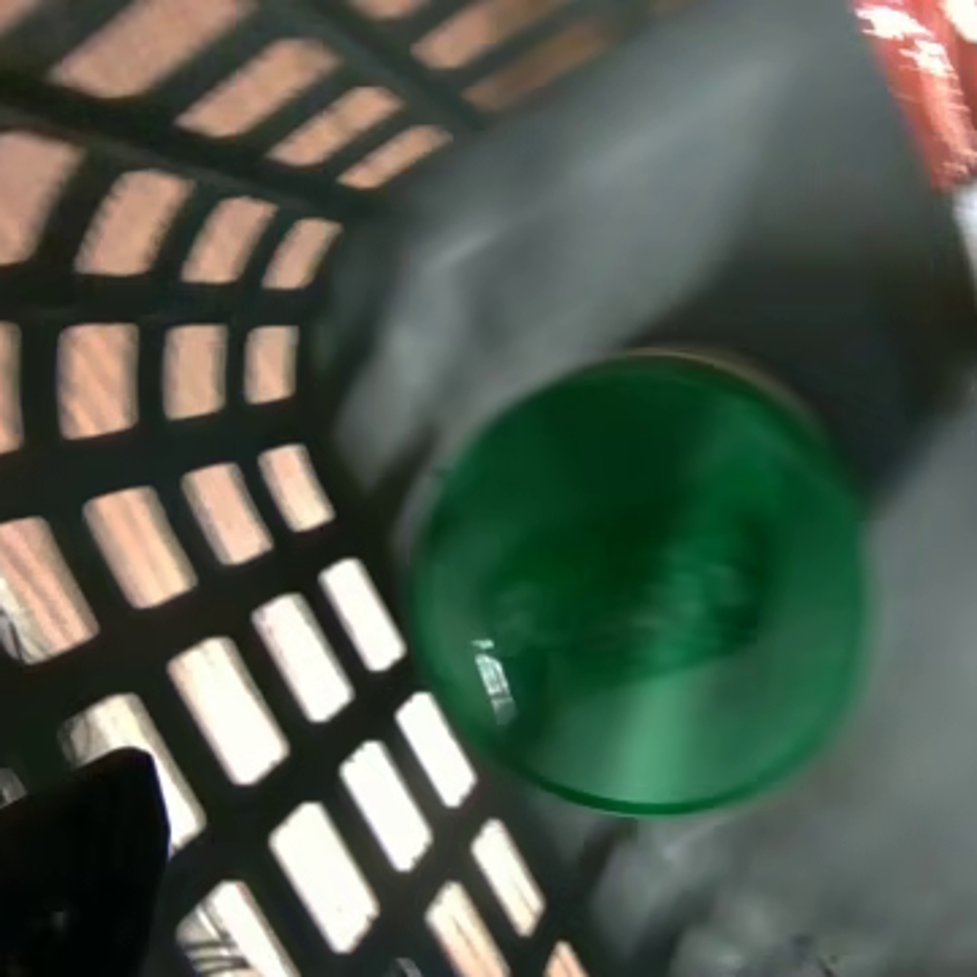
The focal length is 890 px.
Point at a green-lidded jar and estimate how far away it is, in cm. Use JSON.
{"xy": [641, 582], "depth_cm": 12.2}
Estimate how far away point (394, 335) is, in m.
0.208
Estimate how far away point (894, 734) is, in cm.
20.6
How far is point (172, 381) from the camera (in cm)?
16.4
